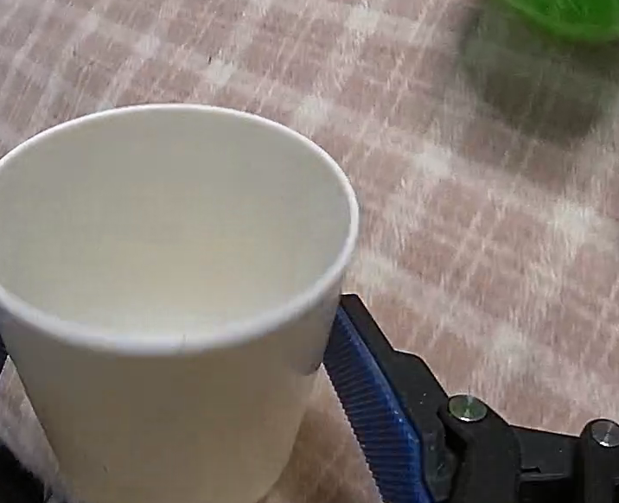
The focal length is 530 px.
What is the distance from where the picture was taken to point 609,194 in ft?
0.460

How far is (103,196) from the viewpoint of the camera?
0.111 meters

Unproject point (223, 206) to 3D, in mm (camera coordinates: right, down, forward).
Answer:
(-19, -10, 116)

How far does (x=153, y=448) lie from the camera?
91 mm

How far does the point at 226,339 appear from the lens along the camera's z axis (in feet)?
0.247

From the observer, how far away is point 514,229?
151 mm

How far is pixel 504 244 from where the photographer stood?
0.151 meters

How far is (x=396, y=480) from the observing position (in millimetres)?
81

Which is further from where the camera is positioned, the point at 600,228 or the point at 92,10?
the point at 92,10

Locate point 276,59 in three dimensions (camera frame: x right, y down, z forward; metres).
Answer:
(-0.011, -0.073, 0.196)

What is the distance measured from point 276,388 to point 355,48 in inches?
5.27

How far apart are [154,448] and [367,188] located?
108mm

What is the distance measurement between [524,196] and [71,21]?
246 millimetres

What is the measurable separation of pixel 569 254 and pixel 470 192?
0.120ft

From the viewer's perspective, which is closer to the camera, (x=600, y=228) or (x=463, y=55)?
(x=600, y=228)

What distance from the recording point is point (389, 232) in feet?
0.544

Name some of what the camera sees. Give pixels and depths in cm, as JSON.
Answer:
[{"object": "cream paper cup", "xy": [162, 351], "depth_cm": 7.3}]

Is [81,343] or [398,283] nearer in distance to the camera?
[81,343]
